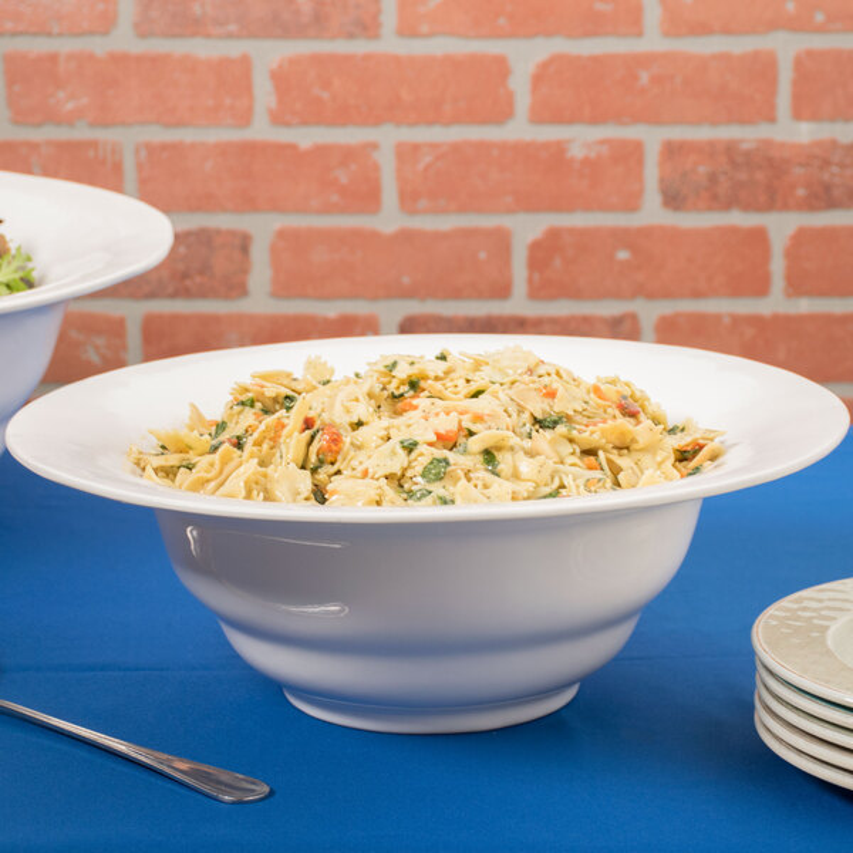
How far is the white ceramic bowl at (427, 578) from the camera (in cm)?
123.2
